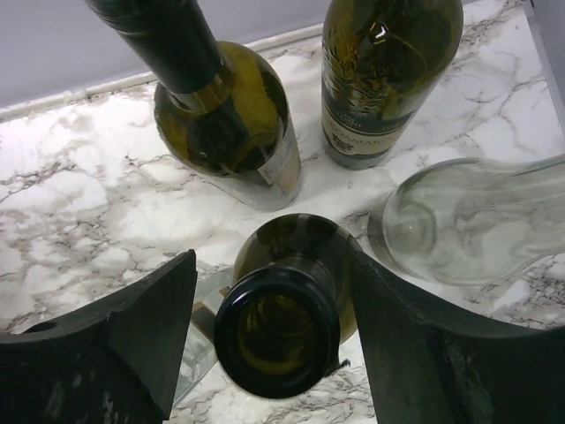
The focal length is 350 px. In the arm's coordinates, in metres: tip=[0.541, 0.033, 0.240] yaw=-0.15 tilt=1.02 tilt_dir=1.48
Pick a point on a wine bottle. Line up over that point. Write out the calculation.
Wine bottle: pixel (291, 284)
Where the gripper would land: (273, 260)
Error right in the picture: about 0.015 m
Error up in the picture: about -0.007 m
Picture right, in the arm's axes = (cos(yaw), sin(yaw)) = (cos(-0.15), sin(-0.15)) = (0.989, -0.149)
Picture up, in the arm's axes = (-sin(yaw), cos(yaw)) = (0.149, 0.989)
Move = error right * picture right + error up * picture up = 0.015 * (0.989, -0.149) + (-0.007) * (0.149, 0.989) = (0.014, -0.009) m
Goal = tip + move = (0.541, 0.033) + (0.014, -0.009) = (0.555, 0.024) m
Length of the move = sqrt(0.014^2 + (-0.009)^2) = 0.017 m
Lined up to begin with (within 0.02 m)? 0.017 < 0.02, so yes
